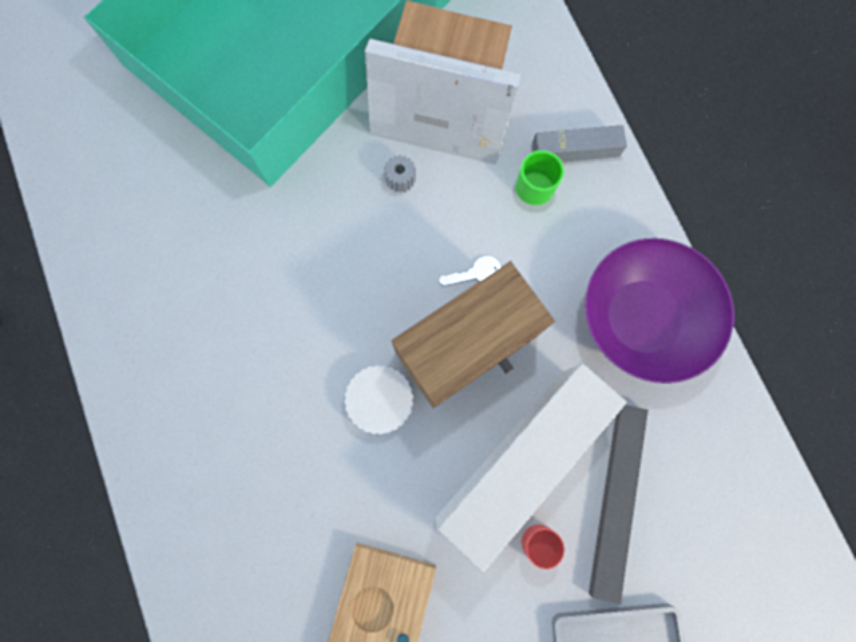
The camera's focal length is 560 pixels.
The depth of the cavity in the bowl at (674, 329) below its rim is 3.2 cm.
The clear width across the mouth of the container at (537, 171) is 3.5 cm.
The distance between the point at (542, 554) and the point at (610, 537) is 5.8 cm.
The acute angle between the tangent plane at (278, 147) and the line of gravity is 0°.
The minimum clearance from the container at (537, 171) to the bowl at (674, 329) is 7.6 cm.
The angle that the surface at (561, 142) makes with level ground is 0°.
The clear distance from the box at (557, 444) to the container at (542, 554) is 1.8 cm.
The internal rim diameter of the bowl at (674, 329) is 12.5 cm.
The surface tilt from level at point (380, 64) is 79°.
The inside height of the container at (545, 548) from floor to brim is 1.9 cm.
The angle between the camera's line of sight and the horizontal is 79°.
